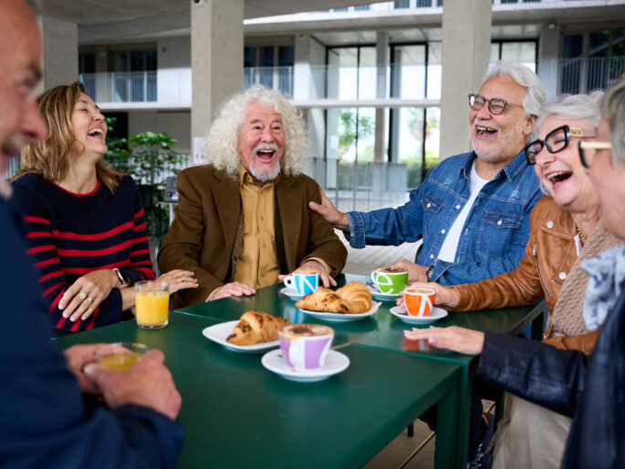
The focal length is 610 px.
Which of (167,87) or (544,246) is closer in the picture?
(544,246)

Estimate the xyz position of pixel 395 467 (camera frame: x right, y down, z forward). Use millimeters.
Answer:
(346, 968, 2521)

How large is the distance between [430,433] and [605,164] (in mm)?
2160

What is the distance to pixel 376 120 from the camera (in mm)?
18949

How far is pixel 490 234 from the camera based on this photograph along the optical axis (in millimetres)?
2475

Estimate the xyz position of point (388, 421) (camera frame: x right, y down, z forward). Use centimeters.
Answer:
(13, 31, 100)

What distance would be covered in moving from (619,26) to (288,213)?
54.4ft

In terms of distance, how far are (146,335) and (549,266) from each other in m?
1.19

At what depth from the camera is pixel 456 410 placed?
1.31 meters

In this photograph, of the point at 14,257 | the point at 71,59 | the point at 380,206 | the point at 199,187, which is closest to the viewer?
the point at 14,257

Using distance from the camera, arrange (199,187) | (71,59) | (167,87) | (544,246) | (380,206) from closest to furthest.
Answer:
(544,246) → (199,187) → (71,59) → (380,206) → (167,87)

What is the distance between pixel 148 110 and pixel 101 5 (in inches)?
428

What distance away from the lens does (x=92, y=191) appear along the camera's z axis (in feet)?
7.37

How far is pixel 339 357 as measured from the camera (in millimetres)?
1256

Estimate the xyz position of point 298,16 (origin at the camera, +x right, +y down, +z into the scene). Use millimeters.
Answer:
(-382, -6089, 16923)

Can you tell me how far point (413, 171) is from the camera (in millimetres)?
19680

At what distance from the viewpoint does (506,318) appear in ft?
5.87

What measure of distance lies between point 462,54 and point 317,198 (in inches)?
157

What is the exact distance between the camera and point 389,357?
1342mm

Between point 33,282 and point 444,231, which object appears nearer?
point 33,282

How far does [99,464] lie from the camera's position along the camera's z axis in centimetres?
63

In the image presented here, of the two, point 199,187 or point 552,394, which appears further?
point 199,187

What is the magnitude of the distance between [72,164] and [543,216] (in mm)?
1630
